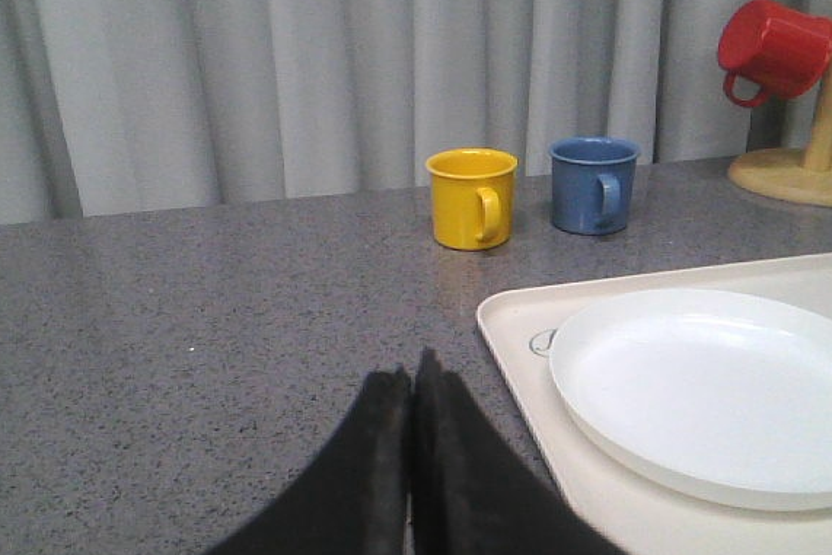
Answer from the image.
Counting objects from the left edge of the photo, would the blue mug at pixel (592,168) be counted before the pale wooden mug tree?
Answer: yes
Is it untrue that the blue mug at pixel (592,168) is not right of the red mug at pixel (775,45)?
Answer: no
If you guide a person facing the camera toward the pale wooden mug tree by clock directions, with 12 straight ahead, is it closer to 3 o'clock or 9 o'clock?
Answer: 9 o'clock
